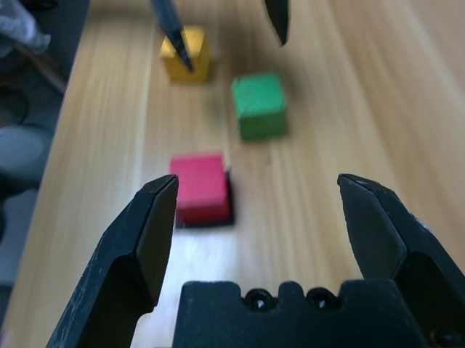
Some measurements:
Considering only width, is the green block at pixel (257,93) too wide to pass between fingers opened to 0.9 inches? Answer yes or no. yes
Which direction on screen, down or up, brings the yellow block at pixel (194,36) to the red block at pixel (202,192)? down
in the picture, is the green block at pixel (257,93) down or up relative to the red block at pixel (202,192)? up
